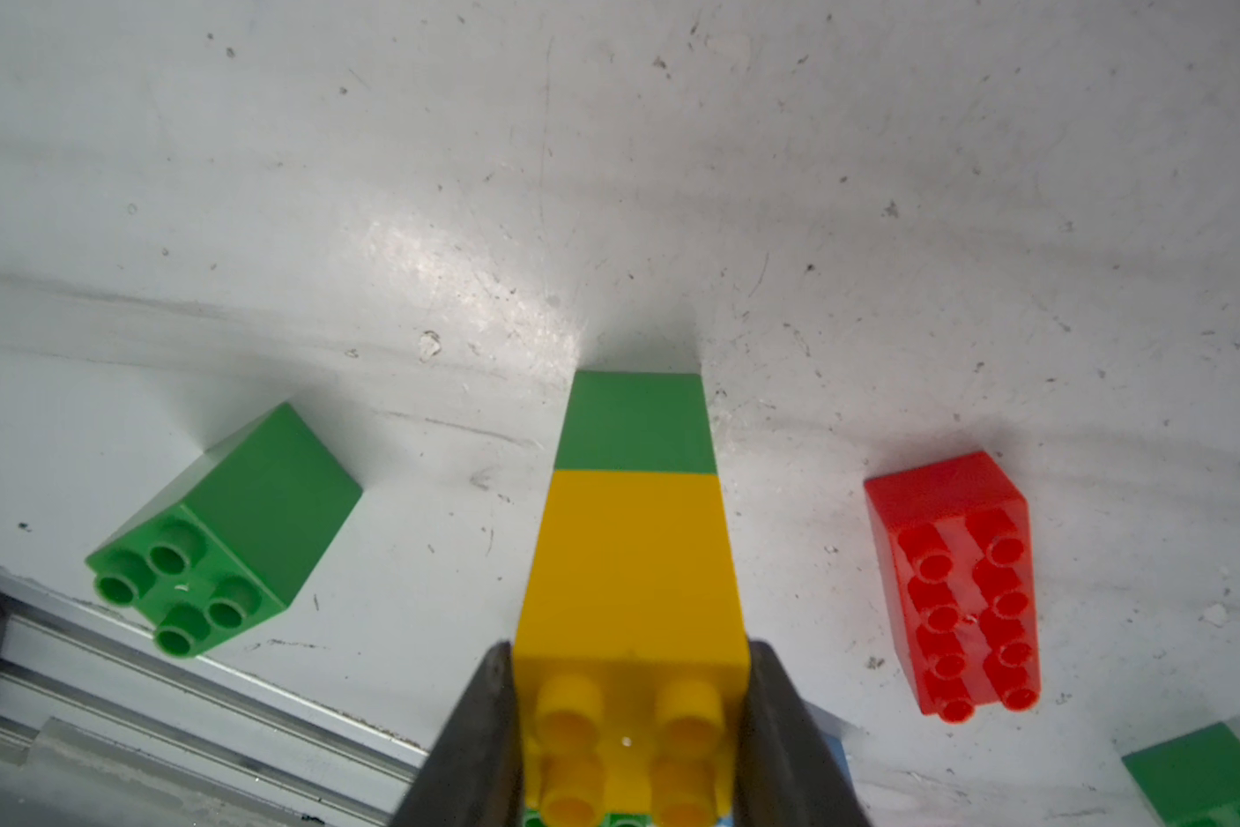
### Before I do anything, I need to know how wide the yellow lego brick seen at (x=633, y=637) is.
3.4 cm

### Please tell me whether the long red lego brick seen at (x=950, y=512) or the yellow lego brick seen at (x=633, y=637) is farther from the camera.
The long red lego brick

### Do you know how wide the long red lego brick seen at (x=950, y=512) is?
3.4 cm

